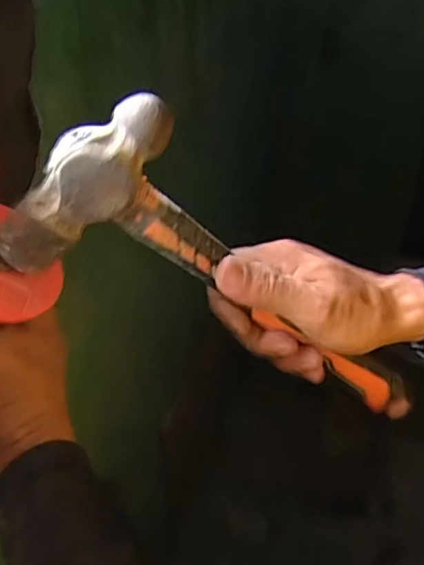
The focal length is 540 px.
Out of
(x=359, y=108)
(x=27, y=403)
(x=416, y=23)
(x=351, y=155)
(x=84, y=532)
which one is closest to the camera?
(x=84, y=532)

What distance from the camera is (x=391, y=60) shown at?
49.79 inches

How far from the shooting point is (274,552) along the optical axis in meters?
1.385

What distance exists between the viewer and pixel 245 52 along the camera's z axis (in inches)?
42.72

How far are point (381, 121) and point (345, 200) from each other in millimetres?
319

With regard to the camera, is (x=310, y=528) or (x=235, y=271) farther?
(x=310, y=528)

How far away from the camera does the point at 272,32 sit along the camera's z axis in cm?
103.9

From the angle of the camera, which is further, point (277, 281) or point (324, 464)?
point (324, 464)

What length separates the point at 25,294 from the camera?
293 mm

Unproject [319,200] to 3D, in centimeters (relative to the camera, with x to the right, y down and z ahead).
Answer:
(34.4, -26.2, 172.1)

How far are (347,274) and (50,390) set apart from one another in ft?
0.622

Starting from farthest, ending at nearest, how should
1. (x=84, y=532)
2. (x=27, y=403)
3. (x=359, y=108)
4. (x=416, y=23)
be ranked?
(x=359, y=108), (x=416, y=23), (x=27, y=403), (x=84, y=532)

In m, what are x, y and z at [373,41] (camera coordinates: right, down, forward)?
(0.362, -0.541, 1.192)

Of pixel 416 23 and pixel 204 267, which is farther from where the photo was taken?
pixel 416 23

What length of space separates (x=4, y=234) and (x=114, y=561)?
0.172 metres

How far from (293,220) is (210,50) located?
81.9 centimetres

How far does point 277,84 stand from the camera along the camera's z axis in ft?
4.083

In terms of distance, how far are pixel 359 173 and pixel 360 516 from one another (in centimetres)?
98.4

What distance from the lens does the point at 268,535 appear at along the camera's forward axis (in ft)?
4.643

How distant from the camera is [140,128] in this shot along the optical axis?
0.259m

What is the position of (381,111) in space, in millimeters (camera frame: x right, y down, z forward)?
(459, -463, 1443)

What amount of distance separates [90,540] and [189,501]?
3.886 ft

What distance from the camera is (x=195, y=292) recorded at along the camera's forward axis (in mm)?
1409
